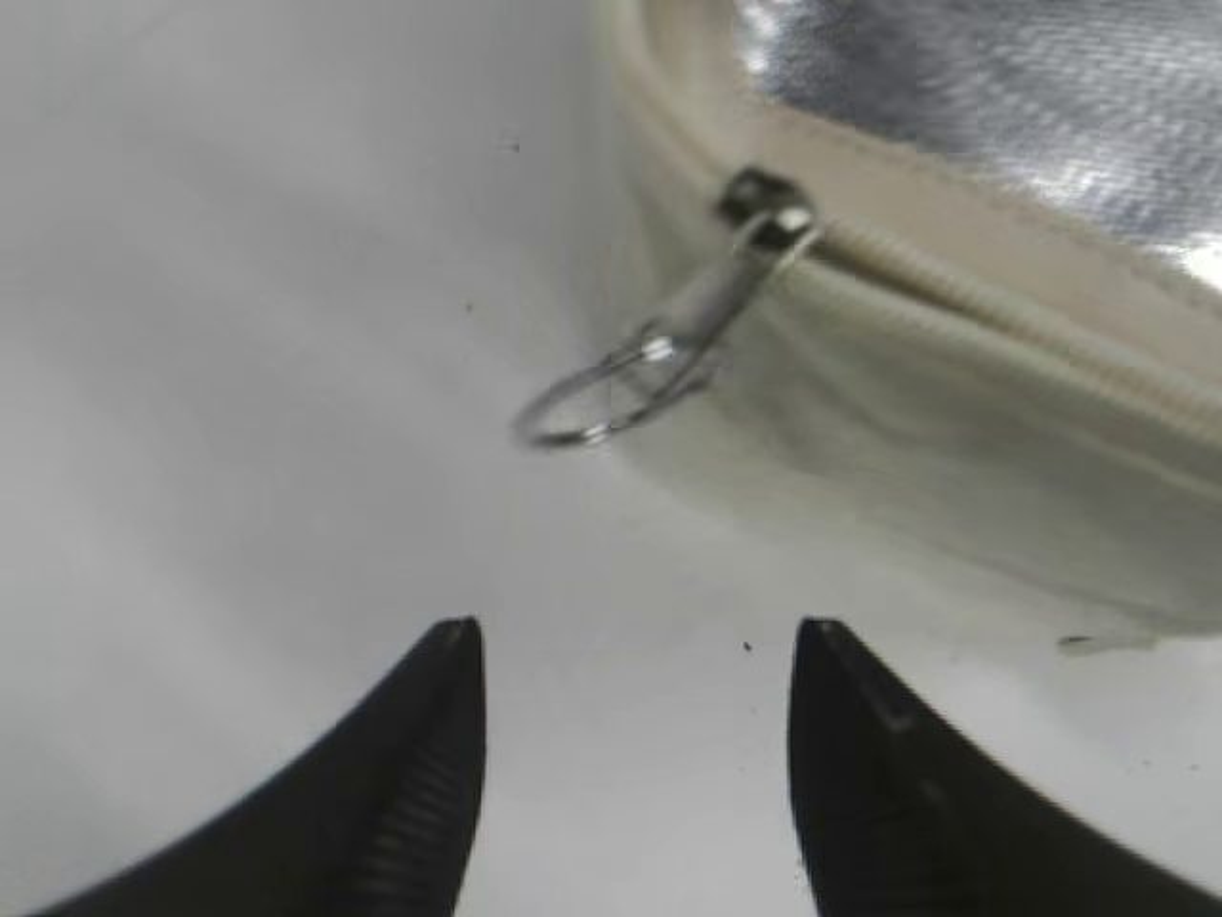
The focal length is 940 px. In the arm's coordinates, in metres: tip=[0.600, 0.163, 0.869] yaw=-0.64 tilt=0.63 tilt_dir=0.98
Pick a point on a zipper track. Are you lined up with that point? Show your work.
Zipper track: at (995, 316)
Where the gripper would land if lowered straight down: (639, 693)
Error right in the picture ≈ 0.042 m
Error up in the picture ≈ 0.044 m
Picture right, in the arm's axes = (cos(yaw), sin(yaw)) = (cos(-0.64), sin(-0.64)) = (0.802, -0.597)
Picture up, in the arm's axes = (-sin(yaw), cos(yaw)) = (0.597, 0.802)
Move = error right × picture right + error up × picture up = 0.042 × (0.802, -0.597) + 0.044 × (0.597, 0.802) = (0.060, 0.010) m
New position = tip + move = (0.600, 0.163) + (0.060, 0.010) = (0.660, 0.173) m
Length of the move = √(0.060² + 0.010²) = 0.061 m
Lined up (within 0.02 m)? 0.061 ≥ 0.02, so no
